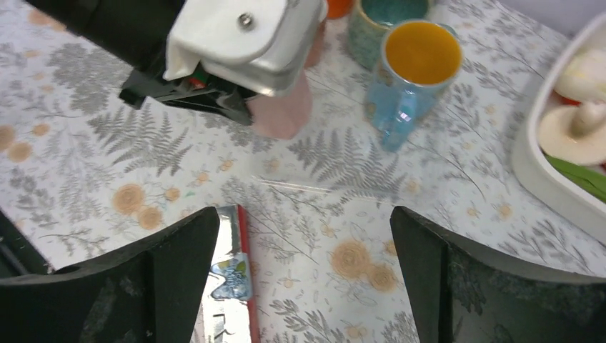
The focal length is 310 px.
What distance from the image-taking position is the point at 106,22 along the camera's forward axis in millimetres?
149

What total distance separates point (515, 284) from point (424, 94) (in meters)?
0.283

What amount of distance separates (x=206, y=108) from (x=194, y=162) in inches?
6.75

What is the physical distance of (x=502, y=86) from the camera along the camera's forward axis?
43.8 centimetres

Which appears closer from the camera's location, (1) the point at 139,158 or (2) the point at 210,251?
(2) the point at 210,251

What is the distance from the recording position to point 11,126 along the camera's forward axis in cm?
43.4

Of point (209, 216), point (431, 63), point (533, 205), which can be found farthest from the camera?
point (533, 205)

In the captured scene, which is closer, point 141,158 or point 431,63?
point 431,63

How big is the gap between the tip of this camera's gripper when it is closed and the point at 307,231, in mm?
235

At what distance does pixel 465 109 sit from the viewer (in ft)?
1.400

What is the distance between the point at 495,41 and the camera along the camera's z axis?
1.518 ft

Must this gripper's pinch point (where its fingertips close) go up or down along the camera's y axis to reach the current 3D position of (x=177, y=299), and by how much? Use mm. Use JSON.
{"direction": "down", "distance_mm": 23}

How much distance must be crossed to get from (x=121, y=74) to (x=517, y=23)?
60.9 centimetres

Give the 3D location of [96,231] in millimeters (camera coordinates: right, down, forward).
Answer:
(-263, 70, 384)

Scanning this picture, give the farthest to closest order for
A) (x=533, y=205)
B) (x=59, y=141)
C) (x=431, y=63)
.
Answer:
(x=59, y=141)
(x=533, y=205)
(x=431, y=63)

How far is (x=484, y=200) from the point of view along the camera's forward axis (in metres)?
0.385

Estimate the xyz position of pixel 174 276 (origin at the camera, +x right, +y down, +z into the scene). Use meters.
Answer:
(-0.043, 0.034, 0.101)

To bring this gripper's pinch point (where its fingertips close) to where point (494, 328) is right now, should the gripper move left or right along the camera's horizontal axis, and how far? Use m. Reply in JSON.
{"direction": "right", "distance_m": 0.043}

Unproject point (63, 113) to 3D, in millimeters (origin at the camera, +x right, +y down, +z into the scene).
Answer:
(-348, -89, 439)

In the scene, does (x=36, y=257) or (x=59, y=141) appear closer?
(x=36, y=257)

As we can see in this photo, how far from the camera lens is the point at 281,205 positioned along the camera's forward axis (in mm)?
390

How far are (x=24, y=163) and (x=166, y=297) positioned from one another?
46.9cm

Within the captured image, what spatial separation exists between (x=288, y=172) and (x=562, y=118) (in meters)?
0.347

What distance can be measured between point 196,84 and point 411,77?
308 millimetres

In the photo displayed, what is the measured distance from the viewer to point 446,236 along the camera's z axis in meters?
0.101

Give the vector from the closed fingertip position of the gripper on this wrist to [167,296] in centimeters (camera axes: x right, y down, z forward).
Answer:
(-4.2, 2.0, -5.3)

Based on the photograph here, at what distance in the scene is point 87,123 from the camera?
17.02 inches
